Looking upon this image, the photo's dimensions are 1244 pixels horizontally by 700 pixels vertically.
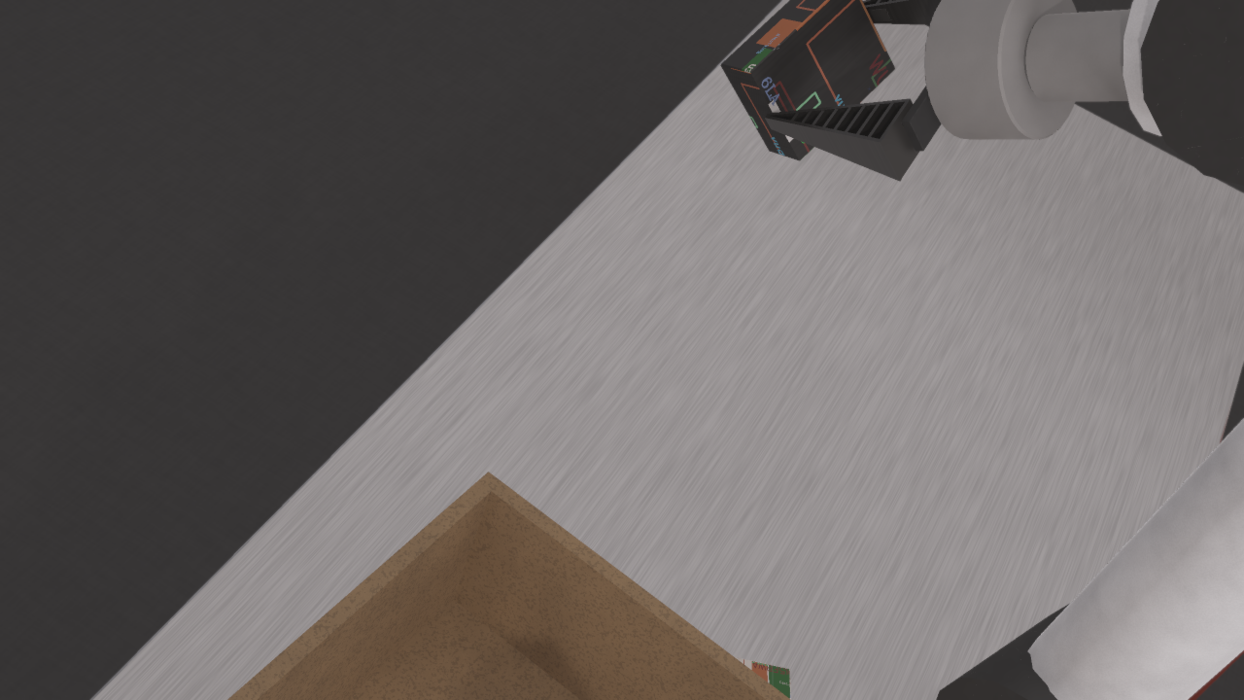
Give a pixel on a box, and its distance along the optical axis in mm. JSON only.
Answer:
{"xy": [807, 64], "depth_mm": 874}

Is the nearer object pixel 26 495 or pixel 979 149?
pixel 979 149

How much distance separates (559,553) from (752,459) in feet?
0.976

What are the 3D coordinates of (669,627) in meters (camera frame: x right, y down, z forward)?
(0.028, 0.163, 0.889)

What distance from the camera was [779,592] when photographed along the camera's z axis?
1.089 metres

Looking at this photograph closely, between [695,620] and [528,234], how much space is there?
1546 millimetres

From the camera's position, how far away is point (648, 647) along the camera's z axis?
909 mm

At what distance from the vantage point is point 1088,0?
3.724 meters

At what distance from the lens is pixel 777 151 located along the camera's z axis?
2.976 feet

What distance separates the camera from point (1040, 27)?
765 mm

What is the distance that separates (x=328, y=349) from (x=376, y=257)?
8.80 inches

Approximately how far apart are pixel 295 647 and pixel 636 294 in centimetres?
53.6

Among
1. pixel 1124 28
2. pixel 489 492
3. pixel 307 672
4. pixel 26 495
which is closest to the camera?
pixel 1124 28

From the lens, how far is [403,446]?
1.084 metres

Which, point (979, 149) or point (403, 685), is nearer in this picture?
point (403, 685)

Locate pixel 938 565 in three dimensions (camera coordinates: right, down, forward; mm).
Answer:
(241, 164, 1151)

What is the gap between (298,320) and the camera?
7.399 feet

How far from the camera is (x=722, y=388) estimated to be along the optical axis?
121.8cm
